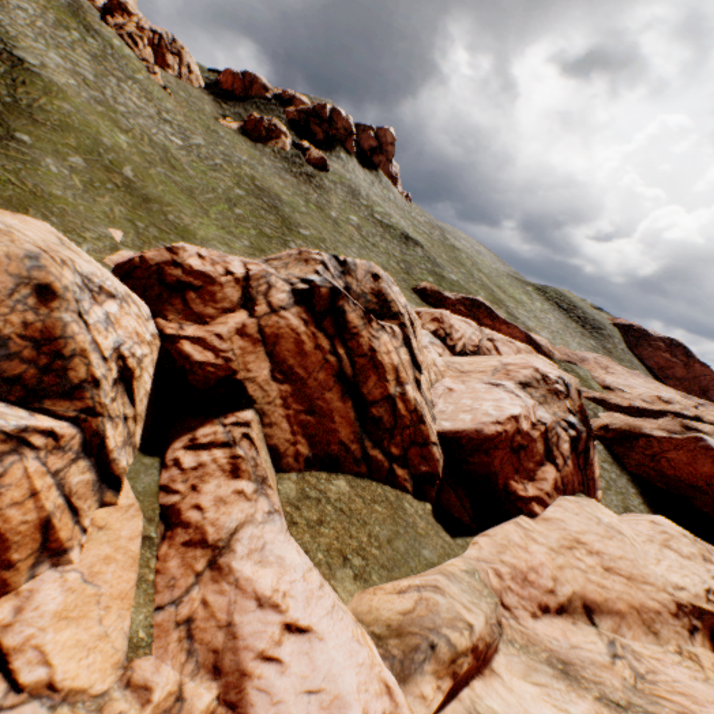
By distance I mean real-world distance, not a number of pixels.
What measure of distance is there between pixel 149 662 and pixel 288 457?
27.6 feet

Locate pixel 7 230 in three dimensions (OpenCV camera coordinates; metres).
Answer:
(-9.57, -3.43, 12.12)

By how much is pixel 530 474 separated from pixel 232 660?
59.3 feet

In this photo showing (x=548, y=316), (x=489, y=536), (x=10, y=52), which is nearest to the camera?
(x=489, y=536)

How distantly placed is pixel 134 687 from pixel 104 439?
615cm

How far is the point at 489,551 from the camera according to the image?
62.2 ft

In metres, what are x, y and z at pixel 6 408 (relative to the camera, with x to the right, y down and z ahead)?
(-8.39, 1.24, 10.40)

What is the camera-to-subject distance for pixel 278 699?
9.59 m

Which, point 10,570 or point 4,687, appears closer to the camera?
point 4,687

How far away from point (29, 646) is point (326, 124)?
68325 millimetres

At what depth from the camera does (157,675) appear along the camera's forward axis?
10015 mm

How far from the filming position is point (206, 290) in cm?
1874

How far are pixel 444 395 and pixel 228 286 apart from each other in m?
14.3

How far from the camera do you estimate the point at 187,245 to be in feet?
62.7

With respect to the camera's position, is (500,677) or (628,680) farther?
(628,680)

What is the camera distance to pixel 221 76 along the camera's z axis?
6909cm

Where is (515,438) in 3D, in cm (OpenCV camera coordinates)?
(829, 426, 2254)

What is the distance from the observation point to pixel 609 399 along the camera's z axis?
44.9 meters

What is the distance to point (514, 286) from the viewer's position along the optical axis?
72.5m

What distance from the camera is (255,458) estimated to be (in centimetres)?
1543

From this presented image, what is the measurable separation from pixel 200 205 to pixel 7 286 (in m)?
25.5

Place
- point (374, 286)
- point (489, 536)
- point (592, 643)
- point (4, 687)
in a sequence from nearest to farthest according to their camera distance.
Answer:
point (4, 687)
point (592, 643)
point (489, 536)
point (374, 286)
